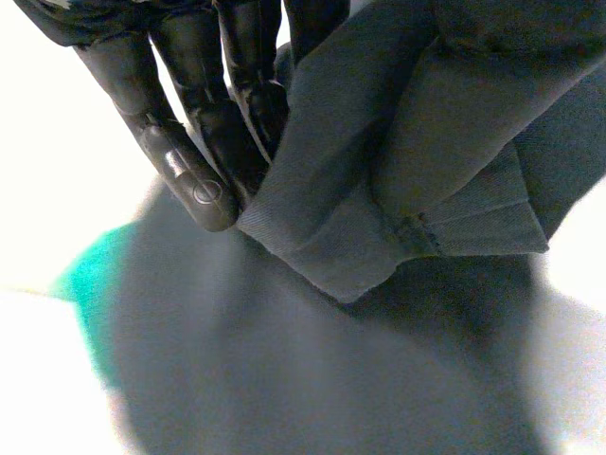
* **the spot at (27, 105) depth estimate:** 0.460 m
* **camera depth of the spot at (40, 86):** 0.461 m
